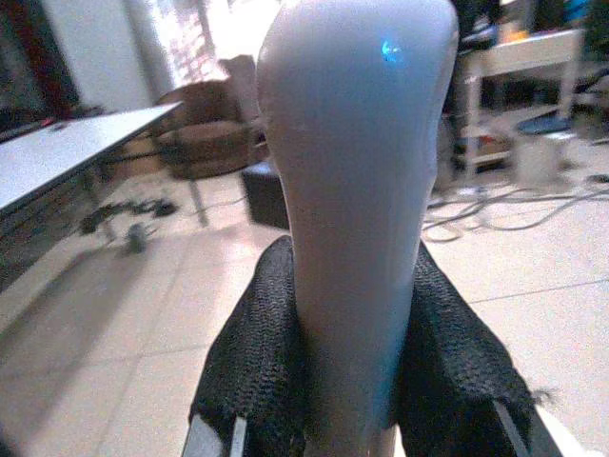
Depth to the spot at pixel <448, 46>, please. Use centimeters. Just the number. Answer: 6.5
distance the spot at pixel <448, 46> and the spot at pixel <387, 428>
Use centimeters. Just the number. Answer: 7.0
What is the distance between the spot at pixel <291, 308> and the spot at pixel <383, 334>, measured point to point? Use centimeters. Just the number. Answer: 1.5
